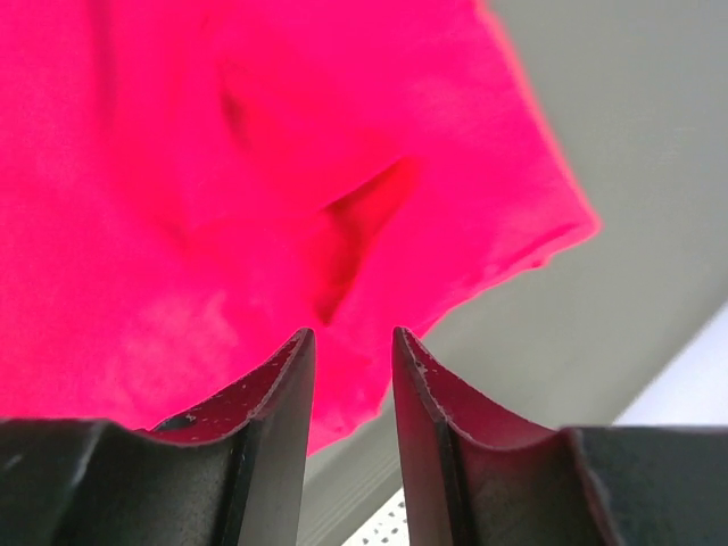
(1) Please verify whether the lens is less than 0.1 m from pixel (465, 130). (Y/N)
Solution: N
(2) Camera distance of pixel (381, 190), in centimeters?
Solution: approximately 22.6 cm
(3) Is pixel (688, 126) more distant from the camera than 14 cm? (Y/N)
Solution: Y
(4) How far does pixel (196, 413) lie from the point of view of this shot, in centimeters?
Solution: approximately 7.9 cm
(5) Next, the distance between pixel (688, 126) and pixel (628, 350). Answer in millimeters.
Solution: approximately 186 mm
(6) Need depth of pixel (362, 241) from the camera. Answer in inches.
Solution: approximately 9.2 in
